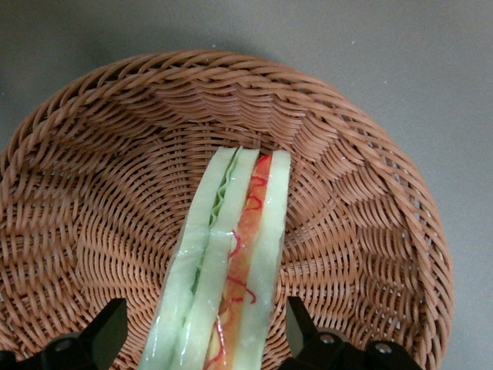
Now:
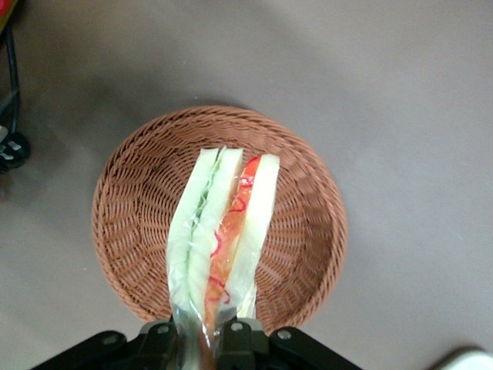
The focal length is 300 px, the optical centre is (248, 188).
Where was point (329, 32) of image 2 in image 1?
out of view
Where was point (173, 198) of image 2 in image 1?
[140, 212]
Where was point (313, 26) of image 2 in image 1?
out of view
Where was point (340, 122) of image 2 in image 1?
[454, 140]
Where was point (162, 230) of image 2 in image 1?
[113, 260]
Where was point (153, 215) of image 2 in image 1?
[102, 232]
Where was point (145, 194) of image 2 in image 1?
[95, 195]
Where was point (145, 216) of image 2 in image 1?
[87, 231]
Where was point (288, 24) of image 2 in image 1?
out of view
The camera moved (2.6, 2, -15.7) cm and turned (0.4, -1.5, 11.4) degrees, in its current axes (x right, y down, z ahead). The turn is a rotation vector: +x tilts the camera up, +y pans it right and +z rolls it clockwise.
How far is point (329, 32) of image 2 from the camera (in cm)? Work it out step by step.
Same point in image 1: out of view, so can't triangulate
Estimated depth: about 33.1 cm
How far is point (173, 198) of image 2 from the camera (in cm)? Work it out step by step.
Same point in image 1: (140, 212)
Lens distortion: small
Corrected for the turn = (140, 212) rotated by (-0.4, 1.5, -11.4) degrees = (156, 234)
Shift in y = 234 - 198 = 36 px
Pixels from centre = 234 - 188 = 46 px
Depth = (focal length * move down - pixels from centre * move ahead) / shift = (300 * 2 - 46 * (-15.7)) / 36 = (600 - (-722.2)) / 36 = 1322.2 / 36 = 36.7 cm
